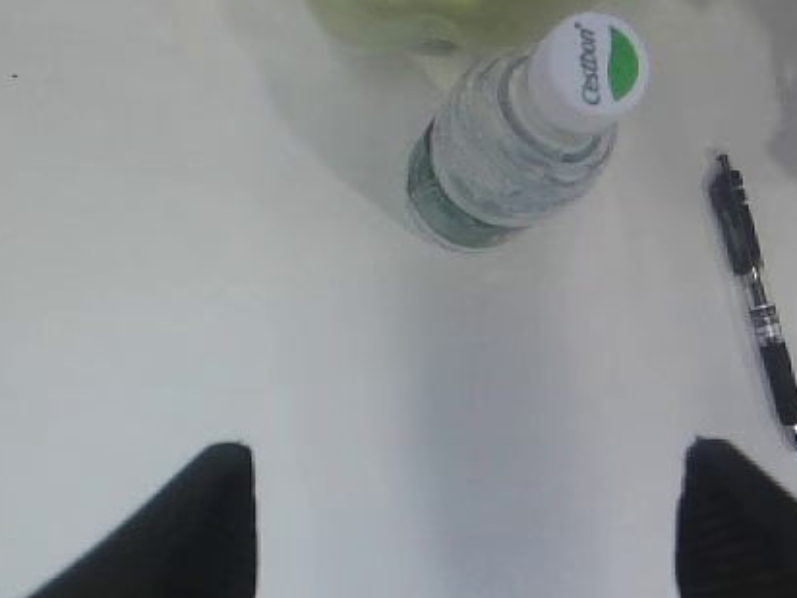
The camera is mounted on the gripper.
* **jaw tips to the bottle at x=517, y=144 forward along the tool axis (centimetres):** 18.9
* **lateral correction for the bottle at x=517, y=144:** right
